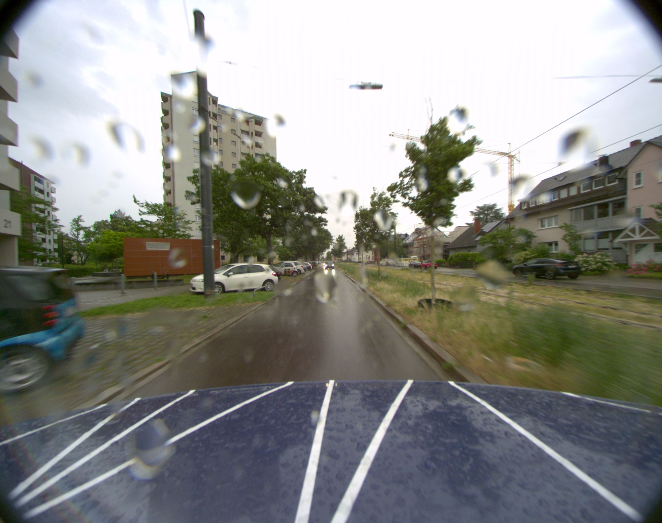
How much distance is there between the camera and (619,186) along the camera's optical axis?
19.8 meters

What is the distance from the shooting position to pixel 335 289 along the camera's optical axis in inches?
525

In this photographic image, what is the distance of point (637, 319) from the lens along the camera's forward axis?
618 centimetres

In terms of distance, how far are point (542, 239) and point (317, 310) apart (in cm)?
3155

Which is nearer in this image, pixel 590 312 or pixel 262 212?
pixel 590 312

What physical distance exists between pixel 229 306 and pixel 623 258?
2960 centimetres

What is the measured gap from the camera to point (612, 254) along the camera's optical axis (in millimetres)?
19681

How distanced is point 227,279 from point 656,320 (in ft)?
47.3

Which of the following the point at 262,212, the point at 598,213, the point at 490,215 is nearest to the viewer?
the point at 262,212

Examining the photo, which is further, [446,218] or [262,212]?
[262,212]

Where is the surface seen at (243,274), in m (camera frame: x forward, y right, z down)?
(12.45, -4.75, 0.58)

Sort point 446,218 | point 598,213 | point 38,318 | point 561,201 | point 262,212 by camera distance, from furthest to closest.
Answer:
point 561,201 > point 598,213 > point 262,212 > point 446,218 > point 38,318

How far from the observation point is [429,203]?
609 centimetres

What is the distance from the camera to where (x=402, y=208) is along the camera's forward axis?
6.70m

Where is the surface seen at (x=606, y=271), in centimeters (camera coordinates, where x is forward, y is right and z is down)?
(1832, 2161, 61)

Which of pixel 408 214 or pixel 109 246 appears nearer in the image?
pixel 408 214

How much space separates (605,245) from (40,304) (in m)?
32.7

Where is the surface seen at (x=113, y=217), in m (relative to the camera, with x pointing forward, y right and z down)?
(78.24, -73.54, -15.65)

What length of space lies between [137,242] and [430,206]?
2435cm

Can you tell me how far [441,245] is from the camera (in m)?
53.0

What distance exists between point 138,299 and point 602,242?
3386 cm

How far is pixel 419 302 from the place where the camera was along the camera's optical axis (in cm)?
782

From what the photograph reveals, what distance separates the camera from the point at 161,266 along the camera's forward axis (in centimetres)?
2131
